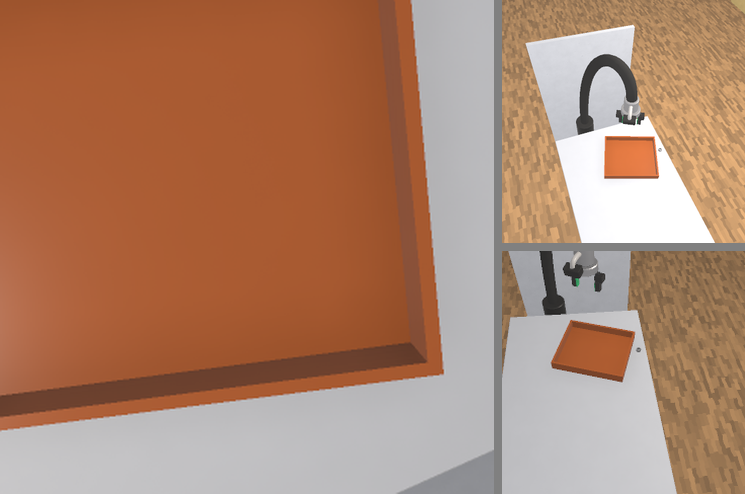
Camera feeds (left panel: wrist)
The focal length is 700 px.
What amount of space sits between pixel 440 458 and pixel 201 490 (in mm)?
129

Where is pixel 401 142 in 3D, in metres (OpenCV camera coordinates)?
(0.071, -0.048, 0.325)

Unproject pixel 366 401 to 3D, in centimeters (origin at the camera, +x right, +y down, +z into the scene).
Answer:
(6.3, 8.2, 37.4)

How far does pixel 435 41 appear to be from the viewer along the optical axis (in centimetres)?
33.9

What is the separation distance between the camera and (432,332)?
1.094ft

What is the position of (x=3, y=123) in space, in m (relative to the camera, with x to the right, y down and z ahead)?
(-0.119, -0.061, 0.333)

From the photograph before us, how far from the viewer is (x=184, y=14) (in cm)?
32.8

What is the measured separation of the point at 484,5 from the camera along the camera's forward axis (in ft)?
1.106

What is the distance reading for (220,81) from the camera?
13.18 inches

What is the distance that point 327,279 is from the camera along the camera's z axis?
0.356 metres

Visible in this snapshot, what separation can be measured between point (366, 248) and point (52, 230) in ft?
0.520

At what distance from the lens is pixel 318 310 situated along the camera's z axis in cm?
35.9

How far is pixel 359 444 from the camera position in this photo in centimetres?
37.8

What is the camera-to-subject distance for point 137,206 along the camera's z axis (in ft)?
1.130

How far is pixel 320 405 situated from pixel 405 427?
0.047 m
